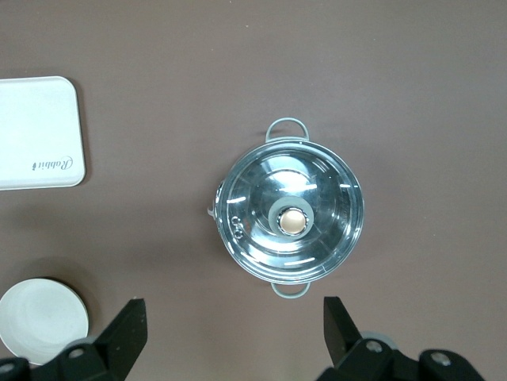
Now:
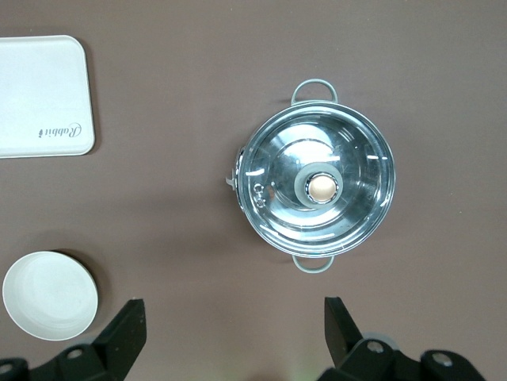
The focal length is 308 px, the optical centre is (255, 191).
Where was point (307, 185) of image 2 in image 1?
[279, 218]
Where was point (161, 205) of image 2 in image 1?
[148, 233]
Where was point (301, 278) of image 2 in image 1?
[284, 300]
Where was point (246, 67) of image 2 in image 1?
[227, 103]
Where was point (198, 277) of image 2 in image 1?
[185, 301]
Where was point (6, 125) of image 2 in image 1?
[2, 159]
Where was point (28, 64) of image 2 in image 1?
[22, 103]
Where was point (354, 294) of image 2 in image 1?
hidden
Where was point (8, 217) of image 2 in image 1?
[2, 246]
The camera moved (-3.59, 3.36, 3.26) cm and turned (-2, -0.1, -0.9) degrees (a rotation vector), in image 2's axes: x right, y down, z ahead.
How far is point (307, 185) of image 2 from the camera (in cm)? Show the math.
Same point in image 1: (279, 218)
Lens distortion: small
With the camera's turn undone = (279, 218) rotated by (2, 0.1, 0.9) degrees = (279, 208)
Disparity in x = 279 − 307 = -28 px
Pixels from centre = 279 − 255 = 24 px
Depth = (focal length × move right − pixels from centre × move ahead) ÷ disparity = (308 × (-3.59) − 24 × 3.26) ÷ (-28) = (-1105.72 − 78.24) ÷ (-28) = -1183.96 ÷ (-28) = 42.3 cm
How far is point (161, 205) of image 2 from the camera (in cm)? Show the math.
Same point in image 1: (148, 233)
Lens distortion: small
With the camera's turn undone = (148, 233) rotated by (2, 0.1, 0.9) degrees = (148, 220)
Disparity in y = 220 − 205 = 15 px
Pixels from centre = 220 − 191 = 29 px
Depth = (focal length × move down − pixels from centre × move ahead) ÷ disparity = (308 × 3.36 − 29 × 3.26) ÷ 15 = (1034.88 − 94.54) ÷ 15 = 940.34 ÷ 15 = 62.7 cm
